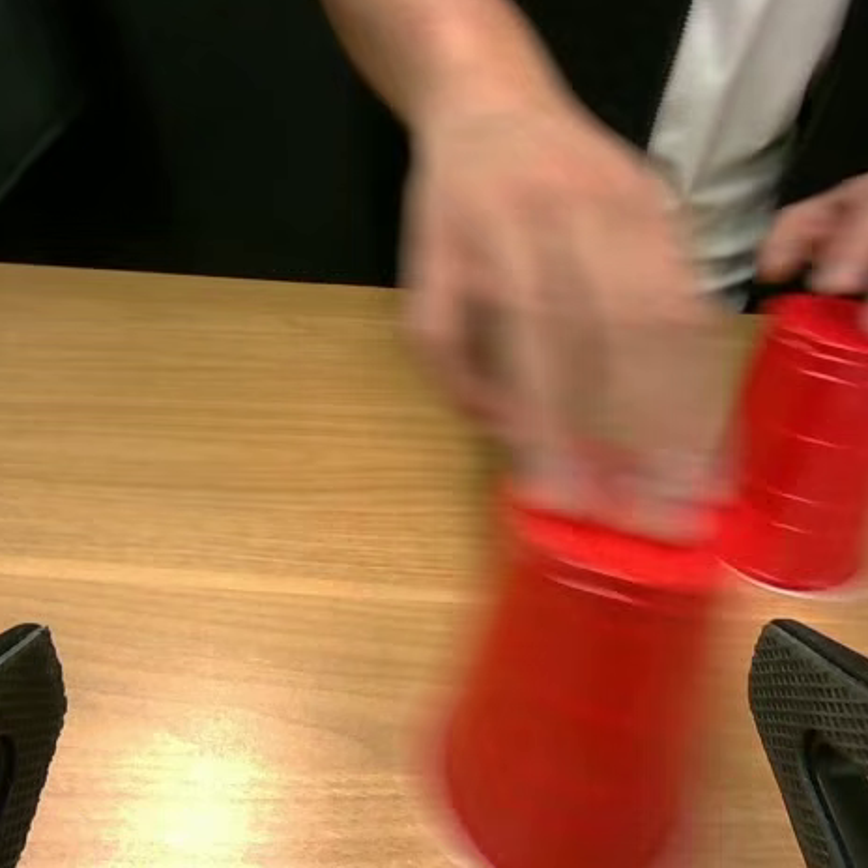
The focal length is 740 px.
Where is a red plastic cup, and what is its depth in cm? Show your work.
Location: (831, 391)
Edges: (770, 584), (858, 303)
Size in the image = sqrt((858 - 770)**2 + (584 - 303)**2) = 294 px
Actual size ~ 13.0 cm
Distance = focal length * actual size / size in the image = 740 * 13.0 / 294 = 32.7 cm
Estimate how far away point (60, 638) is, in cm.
28.2
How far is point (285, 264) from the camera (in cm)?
67.4
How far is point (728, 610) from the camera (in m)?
0.316
